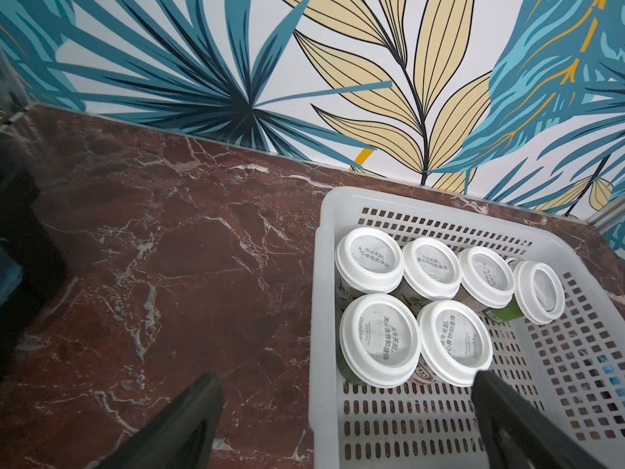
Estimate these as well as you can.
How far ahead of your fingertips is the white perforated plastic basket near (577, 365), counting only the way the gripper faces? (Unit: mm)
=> about 152 mm
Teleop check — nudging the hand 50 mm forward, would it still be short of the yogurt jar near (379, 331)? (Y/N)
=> Y
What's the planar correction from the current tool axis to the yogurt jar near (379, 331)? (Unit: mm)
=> right: 29 mm and down: 87 mm
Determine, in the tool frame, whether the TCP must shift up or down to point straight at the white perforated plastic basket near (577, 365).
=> down
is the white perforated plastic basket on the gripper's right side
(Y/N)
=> Y
